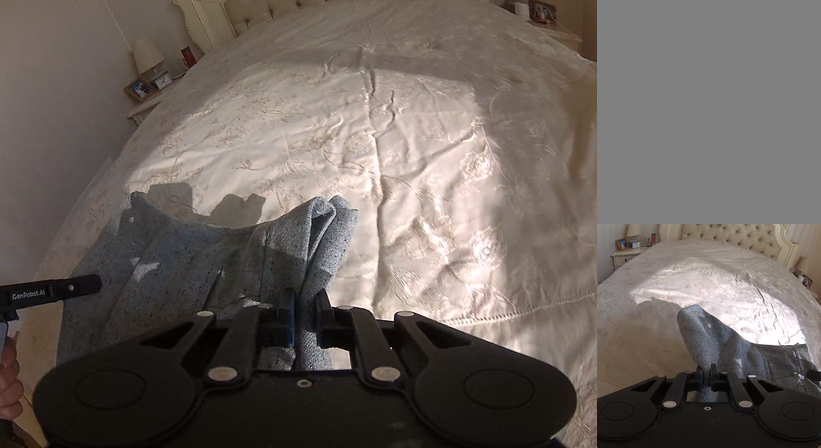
(1) In this picture, how far from the camera is the spot at (648, 342)?
[A] 12.1 in
[B] 6.3 in
Solution: [A] 12.1 in
(2) Give me the range from the camera to the spot at (638, 280).
[A] 30.1 in
[B] 20.4 in
Solution: [B] 20.4 in
(3) How far into the scene is the spot at (609, 384), counting from the camera?
[A] 33.8 in
[B] 21.3 in
[C] 13.4 in
[D] 8.4 in
Solution: [D] 8.4 in
(4) Checking: how far is the spot at (619, 272) from my camera right now?
[A] 38.4 in
[B] 110.7 in
[C] 22.6 in
[D] 65.2 in
Solution: [C] 22.6 in
(5) Farther one, the spot at (713, 233) or the spot at (618, 348)?
[A] the spot at (713, 233)
[B] the spot at (618, 348)
Solution: [A] the spot at (713, 233)
(6) The spot at (786, 298) — depth?
[A] 29.7 in
[B] 17.6 in
Solution: [A] 29.7 in
